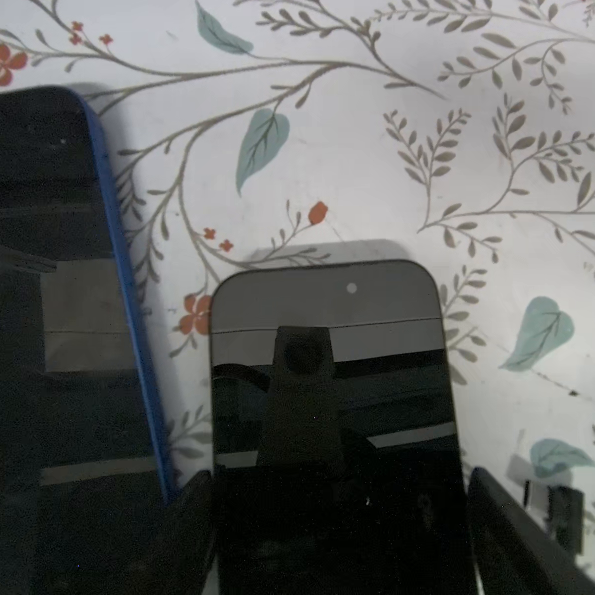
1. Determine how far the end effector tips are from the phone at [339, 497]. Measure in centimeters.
Roughly 0.3 centimeters
